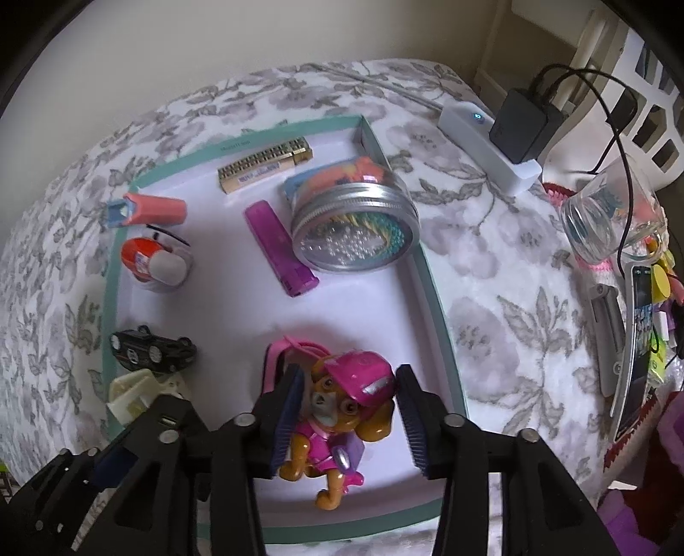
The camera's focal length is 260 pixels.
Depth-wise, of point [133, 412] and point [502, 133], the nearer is point [133, 412].
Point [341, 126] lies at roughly 19.4 cm from the camera.
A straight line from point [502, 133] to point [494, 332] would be 17.0 cm long.
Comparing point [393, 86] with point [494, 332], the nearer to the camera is point [494, 332].
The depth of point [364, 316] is 16.3 cm.
